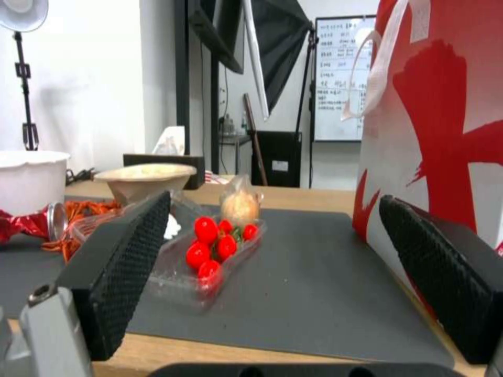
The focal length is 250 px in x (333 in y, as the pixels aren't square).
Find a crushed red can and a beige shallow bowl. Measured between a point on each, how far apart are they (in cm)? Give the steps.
Crushed red can: pixel (47, 224), depth ≈ 39.4 cm
Beige shallow bowl: pixel (131, 184), depth ≈ 52.0 cm
Offset in the image plane ≈ 8.7 cm
Depth offset = 52.0 − 39.4 = 12.6 cm
Total distance = √(offset in the image plane² + depth offset²) = √(8.7² + 12.6²) = 15.3 cm
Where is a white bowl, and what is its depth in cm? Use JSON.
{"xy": [32, 174], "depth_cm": 47.6}
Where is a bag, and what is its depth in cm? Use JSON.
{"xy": [432, 143], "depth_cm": 26.9}
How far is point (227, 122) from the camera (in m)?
2.129
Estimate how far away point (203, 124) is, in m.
1.334
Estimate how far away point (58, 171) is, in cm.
52.8
